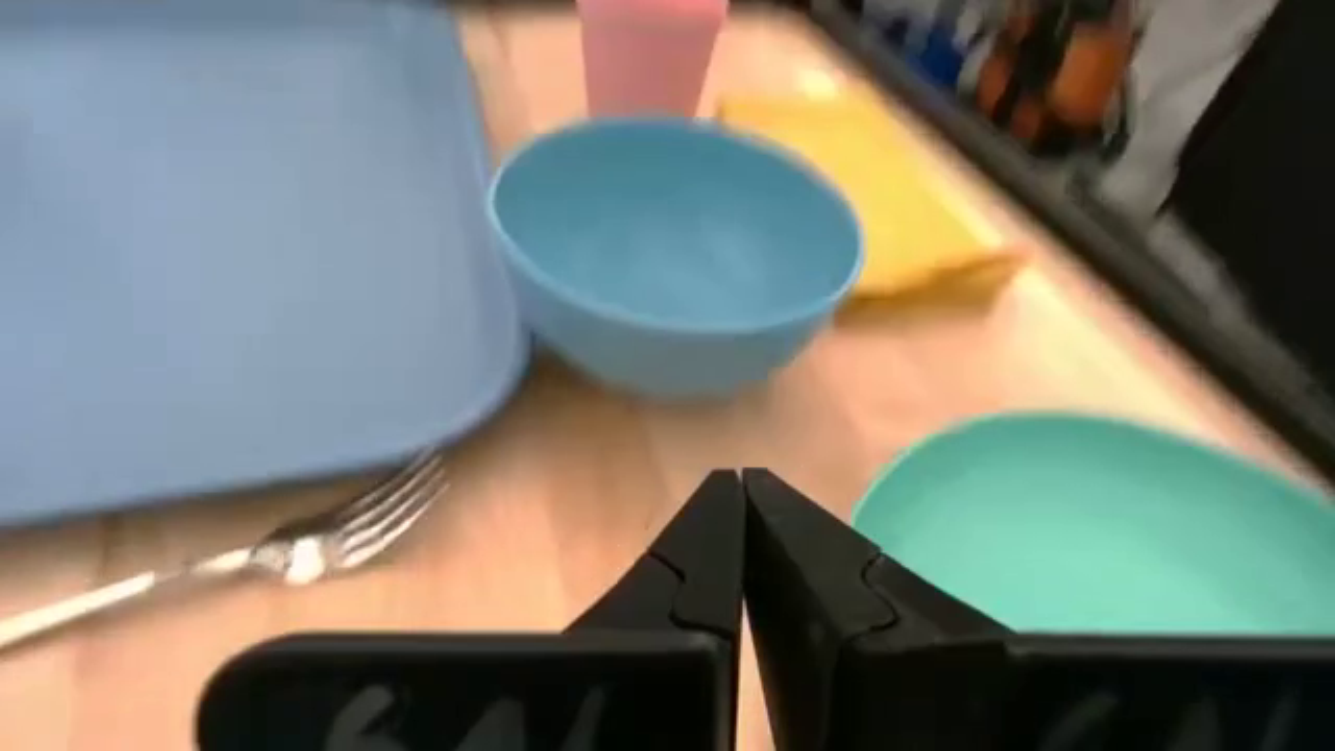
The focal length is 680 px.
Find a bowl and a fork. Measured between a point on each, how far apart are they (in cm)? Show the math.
Bowl: at (672, 249), depth ≈ 32.6 cm
Fork: at (230, 562), depth ≈ 21.6 cm
Difference in the image plane ≈ 18.8 cm
Depth difference = 32.6 - 21.6 = 11.0 cm
Straight-line distance = √(difference in the image plane² + depth difference²) = √(18.8² + 11.0²) = 21.8 cm
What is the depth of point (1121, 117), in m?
2.550
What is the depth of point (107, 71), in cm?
42.4
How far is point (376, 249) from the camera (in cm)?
33.9
